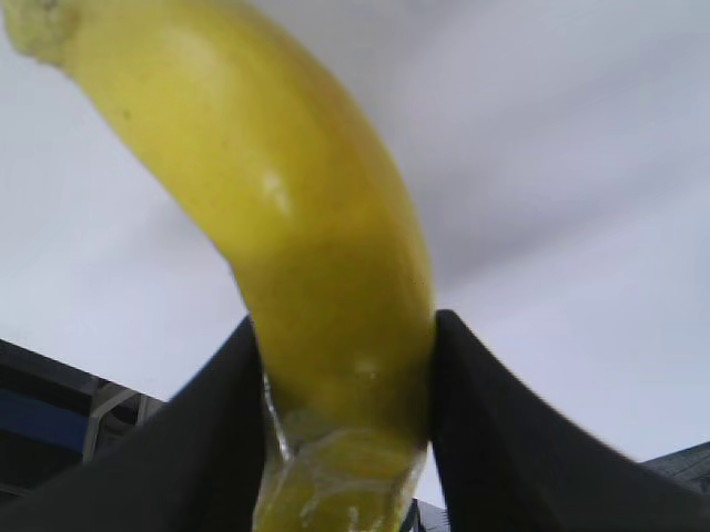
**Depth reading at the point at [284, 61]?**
7.7 centimetres, roughly.

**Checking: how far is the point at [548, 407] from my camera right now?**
It's roughly 8.3 centimetres from the lens.

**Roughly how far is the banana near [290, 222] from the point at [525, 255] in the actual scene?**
They're about 11.8 centimetres apart.

